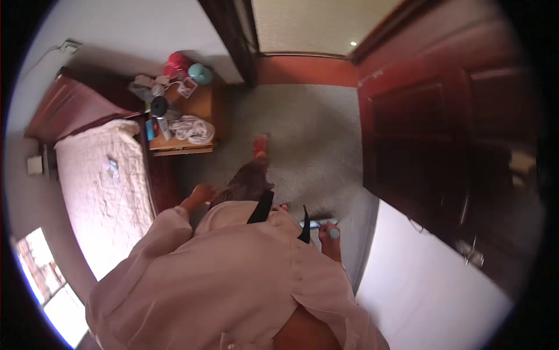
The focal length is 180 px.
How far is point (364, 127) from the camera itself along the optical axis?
4.006ft

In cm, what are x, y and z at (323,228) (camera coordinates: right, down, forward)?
(16.7, 23.6, 62.1)

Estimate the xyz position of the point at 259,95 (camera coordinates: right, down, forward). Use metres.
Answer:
(-0.134, -0.484, 1.188)

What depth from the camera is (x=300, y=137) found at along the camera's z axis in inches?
50.21

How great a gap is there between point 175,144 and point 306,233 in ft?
2.544

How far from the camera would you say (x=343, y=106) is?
48.67 inches

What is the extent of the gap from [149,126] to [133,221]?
2.102 ft

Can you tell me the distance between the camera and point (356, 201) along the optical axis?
136.0 centimetres

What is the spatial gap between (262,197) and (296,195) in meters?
0.931

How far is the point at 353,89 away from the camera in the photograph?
3.957 ft

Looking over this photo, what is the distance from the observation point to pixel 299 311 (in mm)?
153

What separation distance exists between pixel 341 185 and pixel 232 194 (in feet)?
3.357

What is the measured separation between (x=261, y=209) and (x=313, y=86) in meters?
1.104

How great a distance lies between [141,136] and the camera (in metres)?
0.774

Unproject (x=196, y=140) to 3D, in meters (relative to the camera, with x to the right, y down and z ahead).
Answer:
(-0.383, -0.112, 0.777)

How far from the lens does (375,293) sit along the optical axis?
1.161 m

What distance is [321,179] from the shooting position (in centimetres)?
132.5

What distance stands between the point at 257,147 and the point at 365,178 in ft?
2.812
